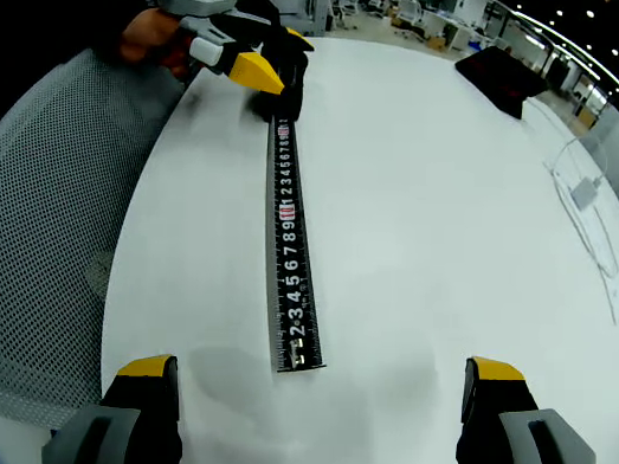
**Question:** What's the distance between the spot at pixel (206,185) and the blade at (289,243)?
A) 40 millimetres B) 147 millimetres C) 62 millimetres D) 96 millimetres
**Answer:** D)

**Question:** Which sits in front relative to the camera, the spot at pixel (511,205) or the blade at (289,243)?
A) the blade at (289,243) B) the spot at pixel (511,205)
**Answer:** A)

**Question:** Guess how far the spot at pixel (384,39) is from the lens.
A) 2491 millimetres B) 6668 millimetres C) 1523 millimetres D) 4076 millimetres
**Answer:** A)

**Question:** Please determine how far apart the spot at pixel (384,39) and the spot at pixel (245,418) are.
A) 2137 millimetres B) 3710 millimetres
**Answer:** B)

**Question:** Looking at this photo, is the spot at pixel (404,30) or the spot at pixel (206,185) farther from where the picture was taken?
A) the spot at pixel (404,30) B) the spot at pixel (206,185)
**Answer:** A)

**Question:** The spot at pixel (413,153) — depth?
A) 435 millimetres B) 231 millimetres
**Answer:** B)

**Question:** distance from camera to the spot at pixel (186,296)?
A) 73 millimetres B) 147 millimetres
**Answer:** B)

